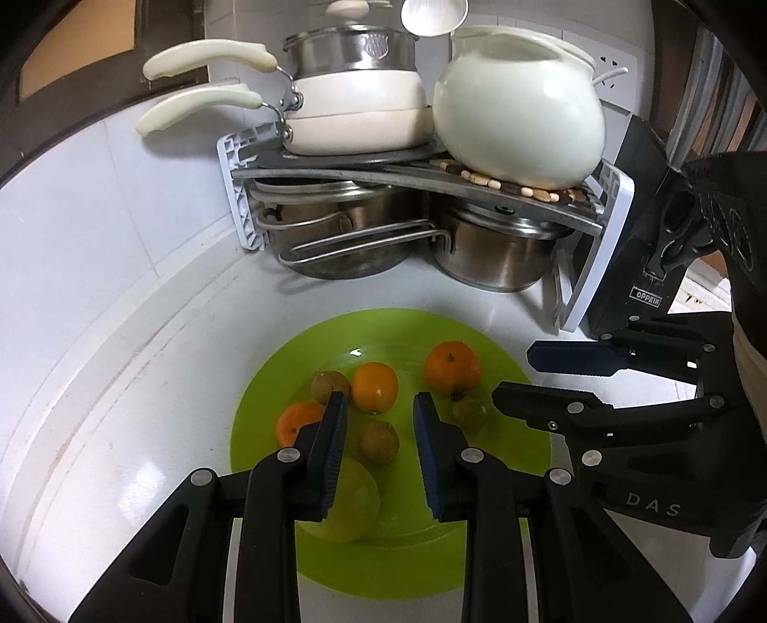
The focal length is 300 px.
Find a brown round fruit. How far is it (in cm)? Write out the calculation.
Pixel: (329, 381)
Endpoints: (311, 391), (348, 381)
Size in pixels = √((348 − 311)² + (391 − 381)²) = 38 px
Real size ≈ 2.7 cm
Distance = focal length × real size ÷ size in pixels = 300 × 2.7 ÷ 38 = 21.3 cm
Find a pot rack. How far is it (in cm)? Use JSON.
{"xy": [608, 191], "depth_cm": 15.7}
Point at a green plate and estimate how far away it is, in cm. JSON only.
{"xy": [411, 557], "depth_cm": 12.8}
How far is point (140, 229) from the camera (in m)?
0.226
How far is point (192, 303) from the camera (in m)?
0.304
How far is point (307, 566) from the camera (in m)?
0.118
